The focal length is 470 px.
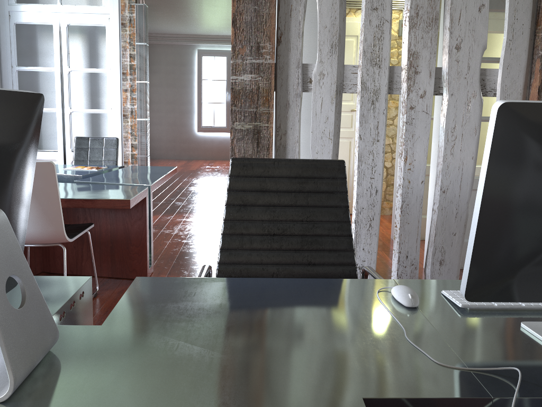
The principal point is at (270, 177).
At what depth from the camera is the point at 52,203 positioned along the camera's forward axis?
245 centimetres

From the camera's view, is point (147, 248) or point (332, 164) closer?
point (332, 164)

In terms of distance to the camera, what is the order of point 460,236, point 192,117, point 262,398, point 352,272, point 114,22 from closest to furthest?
point 262,398 < point 352,272 < point 460,236 < point 114,22 < point 192,117

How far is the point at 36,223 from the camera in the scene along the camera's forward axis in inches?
97.7

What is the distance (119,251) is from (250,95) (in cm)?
189

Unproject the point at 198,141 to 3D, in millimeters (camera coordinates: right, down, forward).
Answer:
(-1799, -896, 11672)

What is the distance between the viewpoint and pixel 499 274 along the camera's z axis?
3.11 ft

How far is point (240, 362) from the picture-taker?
853 millimetres

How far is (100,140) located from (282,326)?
13.1 feet

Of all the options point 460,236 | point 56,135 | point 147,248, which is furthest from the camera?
point 56,135

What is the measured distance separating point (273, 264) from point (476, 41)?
4.17ft

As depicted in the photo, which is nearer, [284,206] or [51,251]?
[284,206]

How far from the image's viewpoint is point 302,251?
165 centimetres

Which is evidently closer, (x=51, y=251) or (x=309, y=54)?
(x=309, y=54)

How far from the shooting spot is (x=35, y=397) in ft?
2.42

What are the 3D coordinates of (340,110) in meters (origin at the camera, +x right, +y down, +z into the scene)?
(0.29, -0.28, 2.00)

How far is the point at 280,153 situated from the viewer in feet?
6.57

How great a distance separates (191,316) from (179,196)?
18.5 ft

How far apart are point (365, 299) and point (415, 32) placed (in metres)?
1.26

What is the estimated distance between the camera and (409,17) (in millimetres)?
1946

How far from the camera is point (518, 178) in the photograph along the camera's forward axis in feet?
2.90

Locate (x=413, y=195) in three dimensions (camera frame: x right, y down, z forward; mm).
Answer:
(624, 79, 2051)

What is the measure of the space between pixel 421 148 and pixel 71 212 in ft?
8.06
